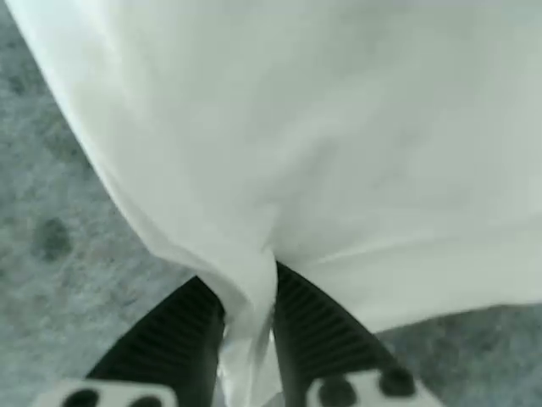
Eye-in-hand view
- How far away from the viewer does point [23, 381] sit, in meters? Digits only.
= 0.165
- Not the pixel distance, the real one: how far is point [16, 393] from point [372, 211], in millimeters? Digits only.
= 175
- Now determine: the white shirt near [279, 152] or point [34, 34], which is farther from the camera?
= white shirt near [279, 152]
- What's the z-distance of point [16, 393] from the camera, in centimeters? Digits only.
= 17.0
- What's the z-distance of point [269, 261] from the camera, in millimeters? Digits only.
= 153
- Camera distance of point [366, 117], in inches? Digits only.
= 5.1
